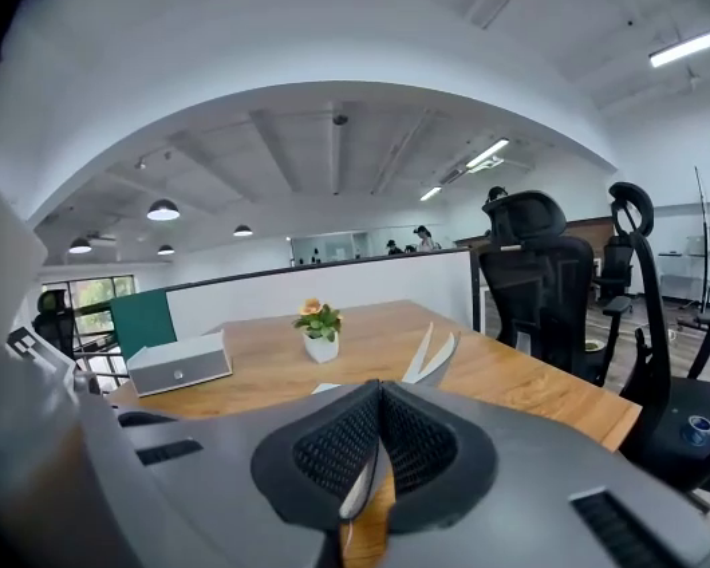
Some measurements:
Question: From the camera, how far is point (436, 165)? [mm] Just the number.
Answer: 4508

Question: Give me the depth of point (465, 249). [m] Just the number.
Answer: 1.104

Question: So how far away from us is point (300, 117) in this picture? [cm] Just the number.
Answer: 268.8

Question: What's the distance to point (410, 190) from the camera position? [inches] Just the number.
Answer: 221.1

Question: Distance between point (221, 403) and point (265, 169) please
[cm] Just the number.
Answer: 511.7

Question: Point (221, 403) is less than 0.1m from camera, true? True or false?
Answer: false

